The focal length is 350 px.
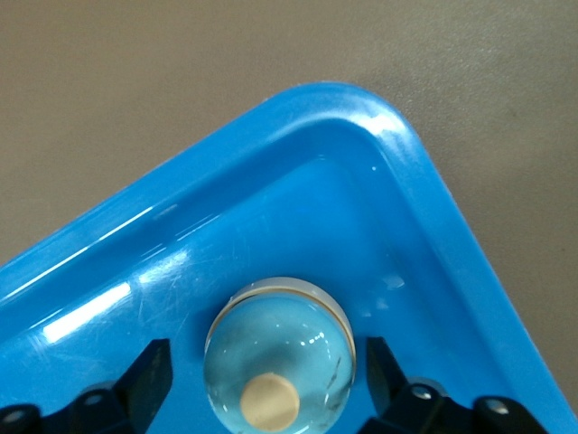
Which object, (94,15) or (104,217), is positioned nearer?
(104,217)

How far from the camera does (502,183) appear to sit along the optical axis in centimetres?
14.8

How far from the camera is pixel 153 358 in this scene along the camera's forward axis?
132 millimetres

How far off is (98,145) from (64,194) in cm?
2.9

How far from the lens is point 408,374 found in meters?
0.154

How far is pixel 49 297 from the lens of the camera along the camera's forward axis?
14.6 centimetres

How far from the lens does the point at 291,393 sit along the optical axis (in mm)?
115

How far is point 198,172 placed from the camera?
125 millimetres

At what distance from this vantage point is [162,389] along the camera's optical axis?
0.140 meters

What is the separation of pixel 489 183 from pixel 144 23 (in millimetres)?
167

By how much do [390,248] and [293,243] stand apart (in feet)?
0.137

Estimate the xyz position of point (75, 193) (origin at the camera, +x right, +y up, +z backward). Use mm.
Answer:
(-101, 11, -162)

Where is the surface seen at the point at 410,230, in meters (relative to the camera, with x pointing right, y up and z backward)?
(0.044, -0.004, -0.129)

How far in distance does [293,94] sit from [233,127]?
0.079 feet

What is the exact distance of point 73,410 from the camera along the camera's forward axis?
10.0cm

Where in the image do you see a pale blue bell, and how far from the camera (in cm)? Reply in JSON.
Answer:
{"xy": [280, 353], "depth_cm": 12.2}

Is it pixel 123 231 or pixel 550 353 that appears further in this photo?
pixel 550 353
